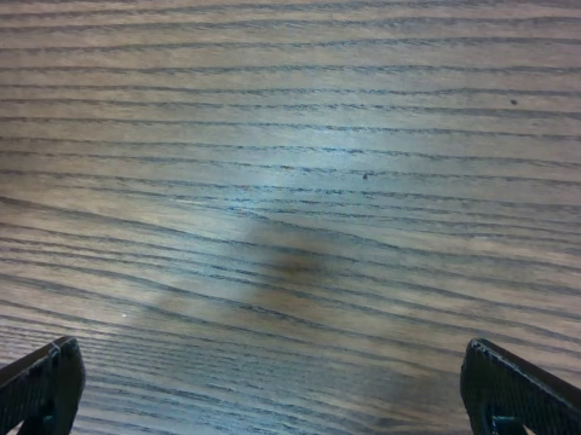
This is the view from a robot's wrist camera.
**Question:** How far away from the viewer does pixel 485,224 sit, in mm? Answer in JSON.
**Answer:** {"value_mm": 156}

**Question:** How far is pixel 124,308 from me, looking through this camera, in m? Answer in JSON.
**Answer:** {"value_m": 0.152}

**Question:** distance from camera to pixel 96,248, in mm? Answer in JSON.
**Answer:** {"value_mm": 153}

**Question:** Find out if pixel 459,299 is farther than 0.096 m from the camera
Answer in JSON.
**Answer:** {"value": true}

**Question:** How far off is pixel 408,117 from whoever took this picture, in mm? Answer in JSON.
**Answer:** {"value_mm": 158}

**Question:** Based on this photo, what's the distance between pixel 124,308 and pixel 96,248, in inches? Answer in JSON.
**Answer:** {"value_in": 1.0}

